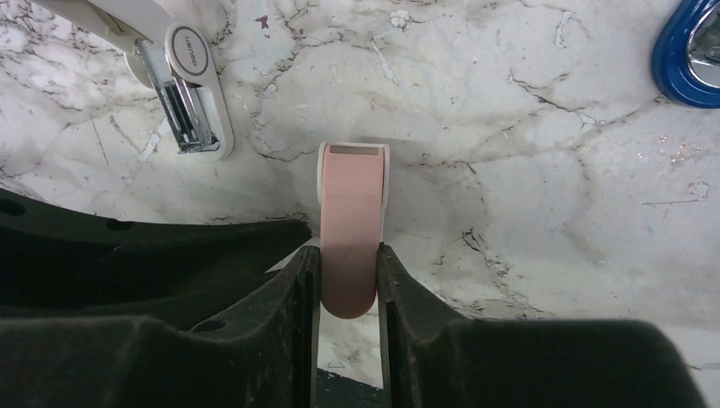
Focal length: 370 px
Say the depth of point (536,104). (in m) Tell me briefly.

Close to 0.14 metres.

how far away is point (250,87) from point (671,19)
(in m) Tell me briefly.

roughly 0.17 metres

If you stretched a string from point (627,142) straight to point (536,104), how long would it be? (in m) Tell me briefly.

Roughly 0.04 metres in a straight line.

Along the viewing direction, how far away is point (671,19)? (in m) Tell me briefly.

Maybe 0.12 metres.

